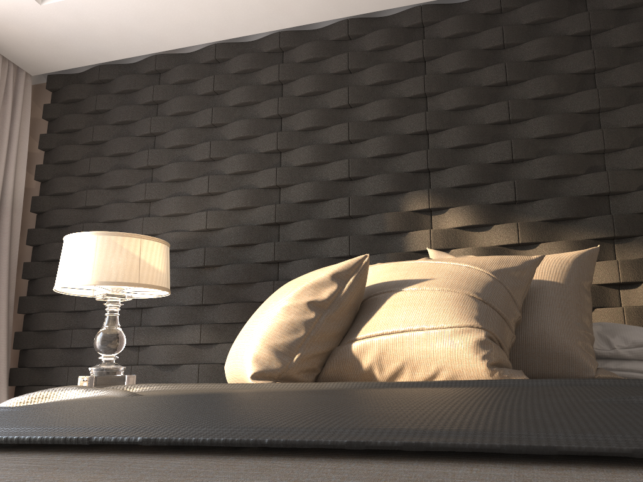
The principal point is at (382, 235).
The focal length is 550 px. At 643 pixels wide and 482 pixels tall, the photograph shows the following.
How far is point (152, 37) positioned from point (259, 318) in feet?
7.43

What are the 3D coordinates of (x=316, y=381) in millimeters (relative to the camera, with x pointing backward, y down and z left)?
(-1538, 408, 183)

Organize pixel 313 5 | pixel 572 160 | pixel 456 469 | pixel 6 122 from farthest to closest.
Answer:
pixel 6 122
pixel 313 5
pixel 572 160
pixel 456 469

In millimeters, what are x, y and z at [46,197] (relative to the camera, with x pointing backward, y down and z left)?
(-3287, -227, 1996)

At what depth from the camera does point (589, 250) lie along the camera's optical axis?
1.95 m

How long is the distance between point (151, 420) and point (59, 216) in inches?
116

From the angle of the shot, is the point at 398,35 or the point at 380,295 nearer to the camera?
the point at 380,295

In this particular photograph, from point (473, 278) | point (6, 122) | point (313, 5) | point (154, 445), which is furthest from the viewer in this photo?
point (6, 122)

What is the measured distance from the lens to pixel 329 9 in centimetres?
290

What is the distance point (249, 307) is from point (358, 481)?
2353 mm

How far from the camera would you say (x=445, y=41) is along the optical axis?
2806 mm

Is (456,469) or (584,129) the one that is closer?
(456,469)

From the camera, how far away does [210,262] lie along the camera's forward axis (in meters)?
2.88

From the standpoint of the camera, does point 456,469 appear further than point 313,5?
No

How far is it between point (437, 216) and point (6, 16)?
250 centimetres

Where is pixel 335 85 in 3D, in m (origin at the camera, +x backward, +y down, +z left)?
(-2.93, -0.80, 0.25)

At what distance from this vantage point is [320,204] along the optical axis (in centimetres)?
281

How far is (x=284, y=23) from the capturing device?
301 centimetres

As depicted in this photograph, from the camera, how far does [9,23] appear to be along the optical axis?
9.73ft

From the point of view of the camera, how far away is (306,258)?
2769 millimetres

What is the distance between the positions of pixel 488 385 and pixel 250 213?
6.80 feet

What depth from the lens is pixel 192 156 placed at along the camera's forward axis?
308cm

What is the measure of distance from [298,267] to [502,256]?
1309 millimetres
